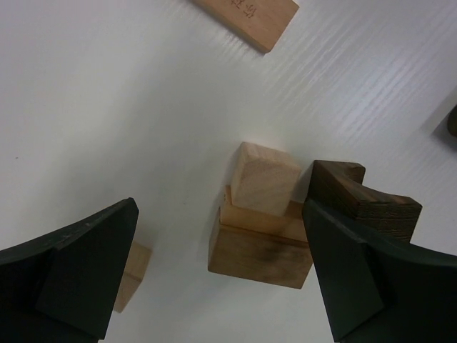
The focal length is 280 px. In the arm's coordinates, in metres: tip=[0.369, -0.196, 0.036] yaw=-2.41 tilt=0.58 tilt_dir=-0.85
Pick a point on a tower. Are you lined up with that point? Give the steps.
Tower: at (260, 229)
Spot straight below the gripper: (219, 191)
Error right in the picture: about 0.024 m
Error up in the picture: about -0.017 m
Picture right, in the arm's axes = (cos(yaw), sin(yaw)) = (cos(-2.41), sin(-2.41)) = (-0.744, -0.668)
Picture up, in the arm's axes = (-sin(yaw), cos(yaw)) = (0.668, -0.744)
Move = error right * picture right + error up * picture up = 0.024 * (-0.744, -0.668) + (-0.017) * (0.668, -0.744) = (-0.029, -0.003) m
Target = tip + move = (0.369, -0.196) + (-0.029, -0.003) = (0.340, -0.199) m
Length of the move = sqrt((-0.029)^2 + (-0.003)^2) = 0.029 m
Lined up (within 0.02 m)? 0.029 >= 0.02, so no
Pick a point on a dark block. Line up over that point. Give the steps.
Dark block: at (360, 196)
Spot straight below the gripper: (219, 191)
Error right in the picture: about 0.064 m
Error up in the picture: about 0.014 m
Picture right, in the arm's axes = (cos(yaw), sin(yaw)) = (cos(-2.41), sin(-2.41)) = (-0.744, -0.668)
Picture up, in the arm's axes = (-sin(yaw), cos(yaw)) = (0.668, -0.744)
Move = error right * picture right + error up * picture up = 0.064 * (-0.744, -0.668) + 0.014 * (0.668, -0.744) = (-0.038, -0.053) m
Target = tip + move = (0.369, -0.196) + (-0.038, -0.053) = (0.331, -0.249) m
Length of the move = sqrt((-0.038)^2 + (-0.053)^2) = 0.065 m
Lined up before moving (within 0.02 m)? 0.065 >= 0.02, so no
